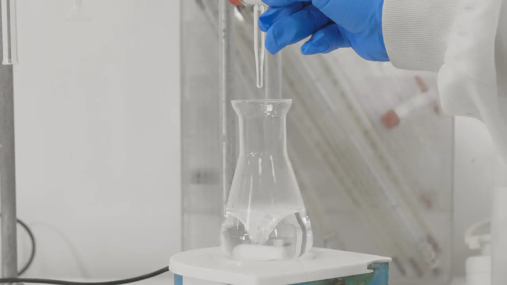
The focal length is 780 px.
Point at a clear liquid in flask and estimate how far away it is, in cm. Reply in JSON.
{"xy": [266, 234], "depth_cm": 67.7}
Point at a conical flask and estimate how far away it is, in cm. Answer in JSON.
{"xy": [264, 189], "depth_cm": 69.4}
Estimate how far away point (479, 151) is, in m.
0.866
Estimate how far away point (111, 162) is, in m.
0.961
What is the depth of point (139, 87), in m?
0.954
